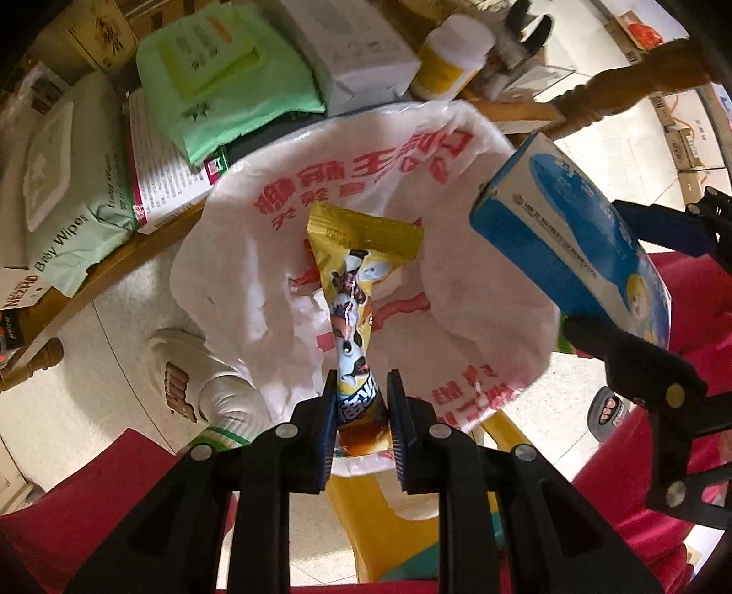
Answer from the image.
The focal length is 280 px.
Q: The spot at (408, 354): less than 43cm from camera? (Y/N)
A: Y
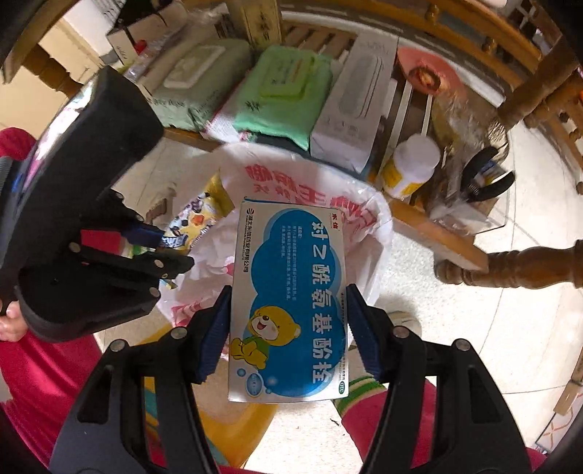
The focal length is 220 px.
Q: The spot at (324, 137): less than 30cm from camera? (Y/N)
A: Y
